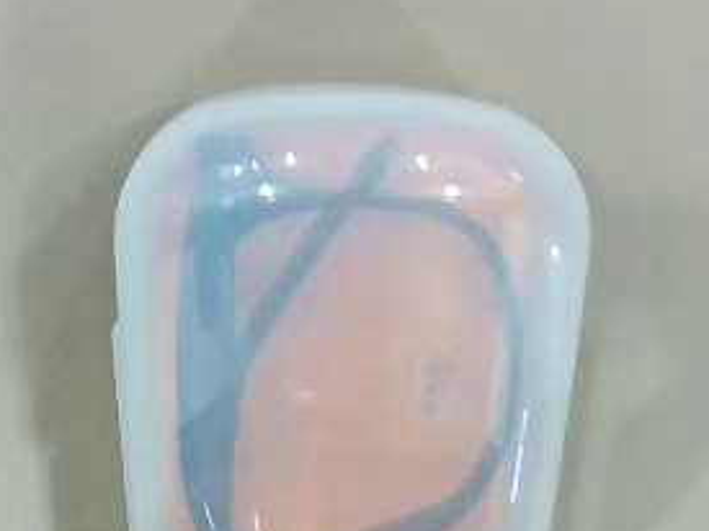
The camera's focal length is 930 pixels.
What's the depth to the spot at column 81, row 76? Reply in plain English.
From where the picture was taken, the spot at column 81, row 76 is about 131 mm away.

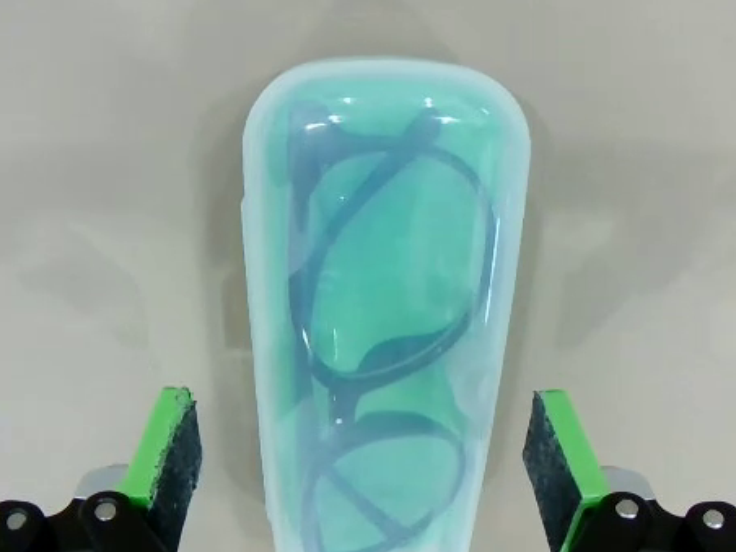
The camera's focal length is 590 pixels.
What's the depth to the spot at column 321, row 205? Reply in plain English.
From where the picture was taken, the spot at column 321, row 205 is about 137 mm away.

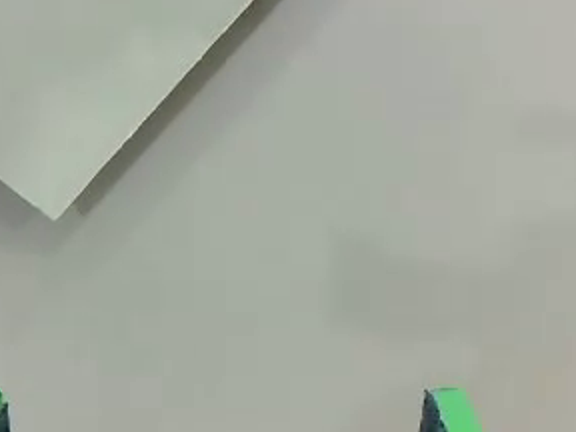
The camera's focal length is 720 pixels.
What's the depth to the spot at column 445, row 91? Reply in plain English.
From where the picture was taken, the spot at column 445, row 91 is about 379 mm away.

